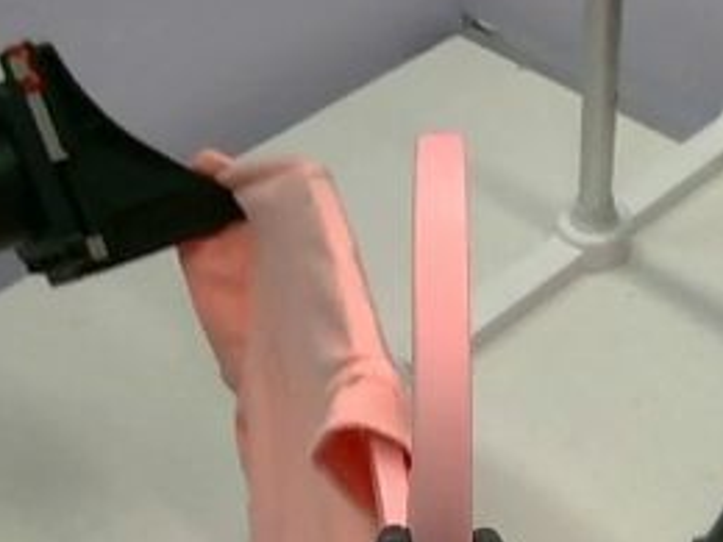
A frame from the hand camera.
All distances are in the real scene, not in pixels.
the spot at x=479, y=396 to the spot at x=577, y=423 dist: 2.7 inches
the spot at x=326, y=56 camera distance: 41.7 inches
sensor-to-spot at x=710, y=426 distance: 26.8 inches
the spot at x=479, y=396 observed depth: 28.8 inches
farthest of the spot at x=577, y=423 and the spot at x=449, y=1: The spot at x=449, y=1
